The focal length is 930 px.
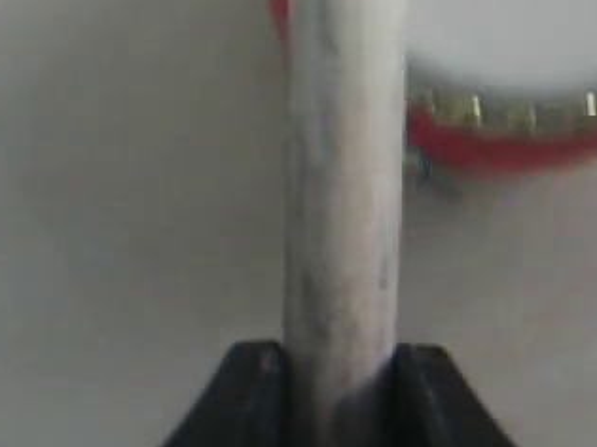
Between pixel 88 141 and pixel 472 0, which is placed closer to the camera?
pixel 472 0

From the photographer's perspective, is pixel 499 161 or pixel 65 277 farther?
pixel 65 277

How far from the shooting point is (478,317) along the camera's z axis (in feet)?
1.006

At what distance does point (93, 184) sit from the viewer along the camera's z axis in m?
0.307

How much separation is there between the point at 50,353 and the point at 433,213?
5.19 inches

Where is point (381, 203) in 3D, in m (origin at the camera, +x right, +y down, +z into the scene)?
(0.010, -0.002, 0.109)

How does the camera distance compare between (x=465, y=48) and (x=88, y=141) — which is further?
(x=88, y=141)

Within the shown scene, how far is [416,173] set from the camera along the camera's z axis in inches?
12.14

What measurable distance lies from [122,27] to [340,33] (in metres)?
0.218

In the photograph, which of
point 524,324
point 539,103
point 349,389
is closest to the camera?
point 349,389

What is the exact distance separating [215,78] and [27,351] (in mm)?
106

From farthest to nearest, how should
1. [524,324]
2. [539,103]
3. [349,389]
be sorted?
[524,324], [539,103], [349,389]

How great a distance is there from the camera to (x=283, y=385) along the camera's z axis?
0.351ft

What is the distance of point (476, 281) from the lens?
30.7cm

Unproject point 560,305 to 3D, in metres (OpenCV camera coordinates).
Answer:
(0.086, 0.027, 0.306)

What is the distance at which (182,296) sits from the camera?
307mm

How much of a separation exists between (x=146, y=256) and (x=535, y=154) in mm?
138

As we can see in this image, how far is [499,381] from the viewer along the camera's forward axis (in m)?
0.307

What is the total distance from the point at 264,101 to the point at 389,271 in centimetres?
20.2

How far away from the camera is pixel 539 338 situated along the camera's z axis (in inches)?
12.06

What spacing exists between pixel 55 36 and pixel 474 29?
0.522 feet

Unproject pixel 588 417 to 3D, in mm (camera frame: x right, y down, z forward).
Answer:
(95, 63, 306)

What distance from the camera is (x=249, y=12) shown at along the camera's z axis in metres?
0.308
